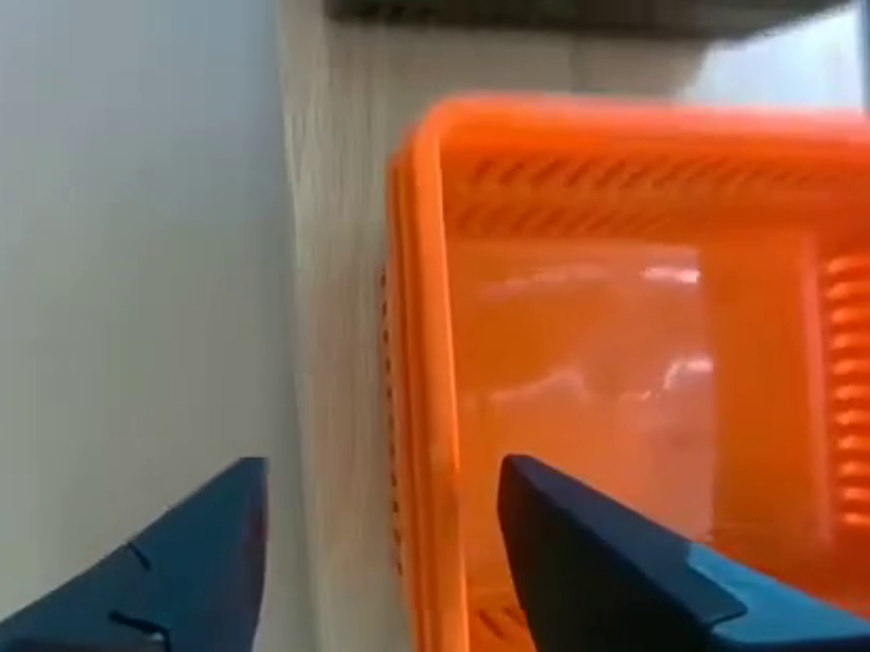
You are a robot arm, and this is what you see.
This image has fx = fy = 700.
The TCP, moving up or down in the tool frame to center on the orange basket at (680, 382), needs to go 0.021 m down.
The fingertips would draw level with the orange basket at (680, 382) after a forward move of 0.109 m.
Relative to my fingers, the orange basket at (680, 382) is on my right.
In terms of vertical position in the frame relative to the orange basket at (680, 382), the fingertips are further down.
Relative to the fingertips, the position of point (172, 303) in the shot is higher.
